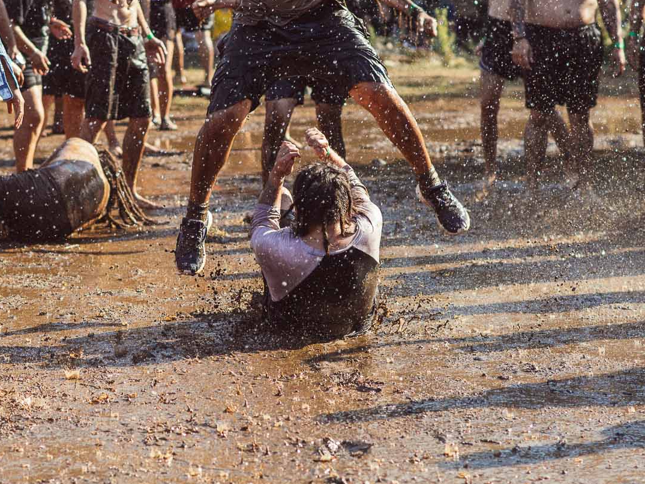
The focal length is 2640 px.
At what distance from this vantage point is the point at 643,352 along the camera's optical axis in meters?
11.1

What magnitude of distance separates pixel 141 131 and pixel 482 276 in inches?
168

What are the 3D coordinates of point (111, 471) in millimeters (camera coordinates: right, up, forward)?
(-678, -737, 8477)

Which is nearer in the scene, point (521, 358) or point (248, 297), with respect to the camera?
point (521, 358)

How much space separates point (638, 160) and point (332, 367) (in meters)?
10.4

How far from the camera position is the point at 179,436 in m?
9.17

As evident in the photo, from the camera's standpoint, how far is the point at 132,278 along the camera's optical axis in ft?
46.9

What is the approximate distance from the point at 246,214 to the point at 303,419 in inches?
316

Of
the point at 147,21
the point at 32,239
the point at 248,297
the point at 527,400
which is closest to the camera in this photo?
the point at 527,400

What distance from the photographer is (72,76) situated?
61.3 ft

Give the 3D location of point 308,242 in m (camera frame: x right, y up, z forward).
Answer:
(-0.06, 0.00, 11.10)

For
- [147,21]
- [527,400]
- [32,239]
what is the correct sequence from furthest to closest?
[147,21] → [32,239] → [527,400]

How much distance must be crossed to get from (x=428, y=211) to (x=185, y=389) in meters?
7.42

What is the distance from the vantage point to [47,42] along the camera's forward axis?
63.8 ft

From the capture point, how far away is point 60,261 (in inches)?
599

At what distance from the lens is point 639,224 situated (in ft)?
53.1

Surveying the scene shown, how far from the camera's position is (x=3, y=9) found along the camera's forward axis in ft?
50.9

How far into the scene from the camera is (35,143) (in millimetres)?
17828

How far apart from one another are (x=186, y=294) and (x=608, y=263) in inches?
94.2

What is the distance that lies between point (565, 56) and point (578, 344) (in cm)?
641

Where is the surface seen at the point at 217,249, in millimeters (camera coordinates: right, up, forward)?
(-617, -44, 15490)

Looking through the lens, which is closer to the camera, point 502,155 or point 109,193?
point 109,193

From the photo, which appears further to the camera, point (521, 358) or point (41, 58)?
point (41, 58)
